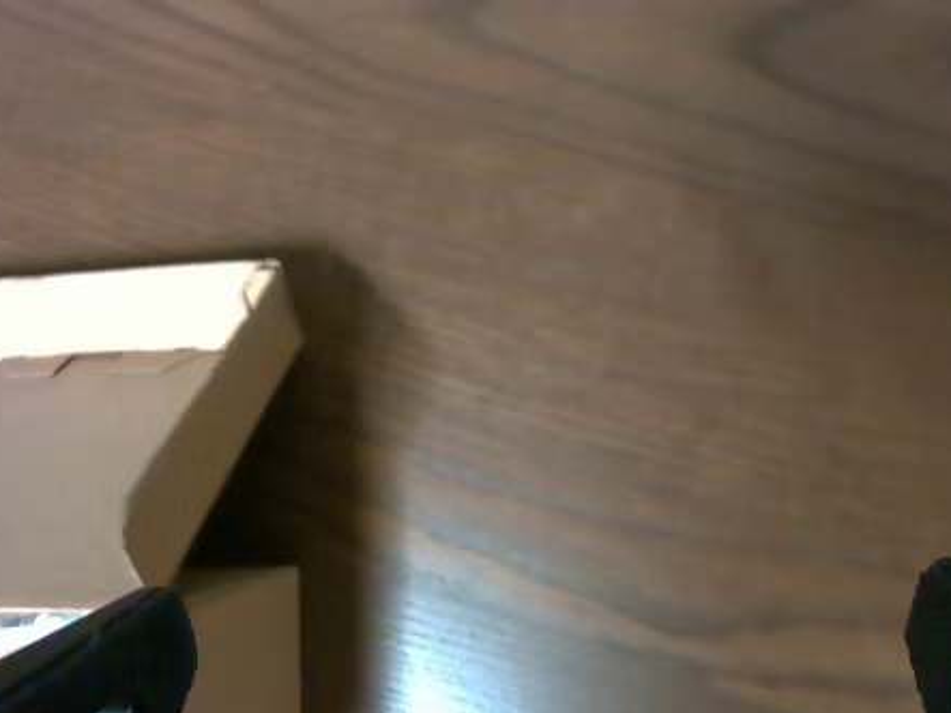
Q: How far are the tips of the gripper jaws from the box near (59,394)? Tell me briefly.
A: I'd put it at 29.0 cm.
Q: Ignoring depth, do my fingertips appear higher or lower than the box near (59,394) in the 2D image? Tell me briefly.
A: The fingertips are lower in the 2D image.
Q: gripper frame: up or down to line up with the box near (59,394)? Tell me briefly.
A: Shift down.
